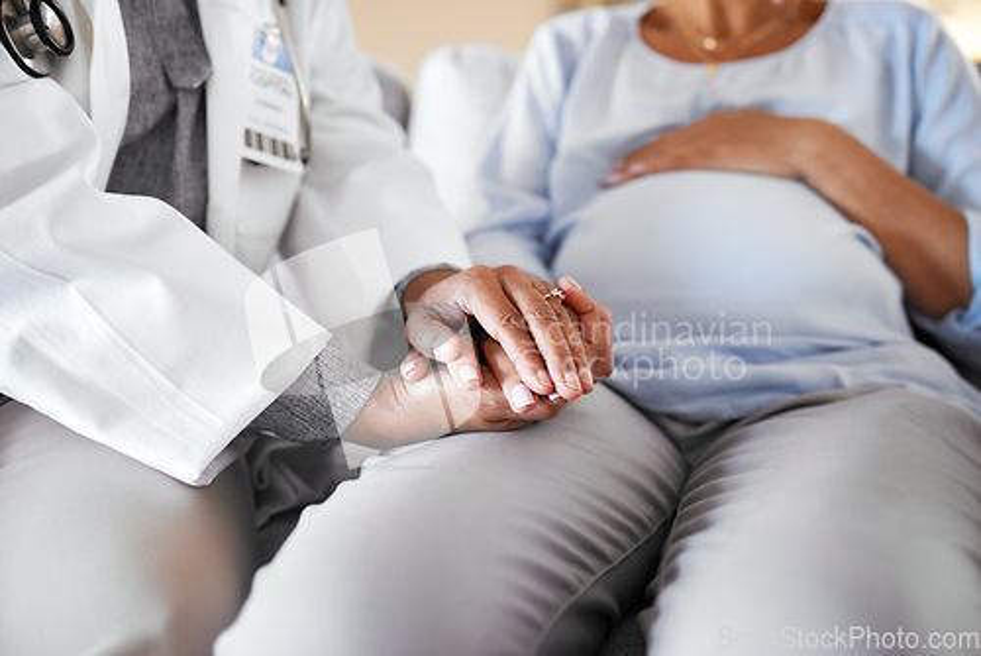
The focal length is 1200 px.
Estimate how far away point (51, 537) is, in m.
0.795
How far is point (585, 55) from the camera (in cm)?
129.2
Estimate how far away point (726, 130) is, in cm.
115.9
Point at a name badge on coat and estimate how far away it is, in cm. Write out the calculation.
Pixel: (273, 105)
Opposite edges: (267, 22), (277, 167)
Apparent size = sqrt((277 - 267)**2 + (167 - 22)**2) = 145 px
Physical size ~ 12.0 cm
Depth = focal length * physical size / apparent size = 1200 * 12.0 / 145 = 99.3 cm
